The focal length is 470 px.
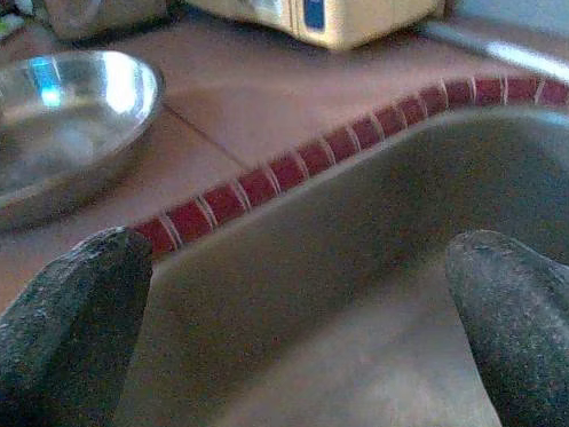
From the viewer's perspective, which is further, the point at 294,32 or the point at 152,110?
the point at 294,32

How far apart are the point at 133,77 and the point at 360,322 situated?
22.3 centimetres

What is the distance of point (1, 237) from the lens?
21.7 centimetres

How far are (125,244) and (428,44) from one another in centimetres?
32.7

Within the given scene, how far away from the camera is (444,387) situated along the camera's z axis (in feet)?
0.988

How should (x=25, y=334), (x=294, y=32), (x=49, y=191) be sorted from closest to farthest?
(x=25, y=334), (x=49, y=191), (x=294, y=32)

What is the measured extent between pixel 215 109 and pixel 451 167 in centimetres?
16.2

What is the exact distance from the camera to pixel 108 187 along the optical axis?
0.779 ft

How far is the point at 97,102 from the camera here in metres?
0.289

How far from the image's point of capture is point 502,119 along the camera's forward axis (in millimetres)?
298

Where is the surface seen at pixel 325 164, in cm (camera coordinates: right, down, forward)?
(2.3, -2.8, 25.7)

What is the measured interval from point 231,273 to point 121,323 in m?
0.162

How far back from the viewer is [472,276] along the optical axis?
8.7cm

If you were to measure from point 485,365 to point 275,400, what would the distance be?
24.1cm

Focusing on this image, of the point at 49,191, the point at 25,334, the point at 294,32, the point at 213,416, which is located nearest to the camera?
the point at 25,334

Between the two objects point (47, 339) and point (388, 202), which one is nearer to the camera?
point (47, 339)

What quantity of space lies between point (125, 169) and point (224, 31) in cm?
22.2

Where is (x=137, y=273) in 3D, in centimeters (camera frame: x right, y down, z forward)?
(-2.9, 1.2, 9.0)

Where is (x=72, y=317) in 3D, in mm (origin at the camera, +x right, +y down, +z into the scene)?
(-30, 15, 65)

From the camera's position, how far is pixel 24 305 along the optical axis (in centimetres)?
6.5

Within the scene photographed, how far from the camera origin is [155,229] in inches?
8.40

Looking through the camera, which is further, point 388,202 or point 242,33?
point 242,33

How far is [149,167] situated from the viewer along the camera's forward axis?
0.831 ft
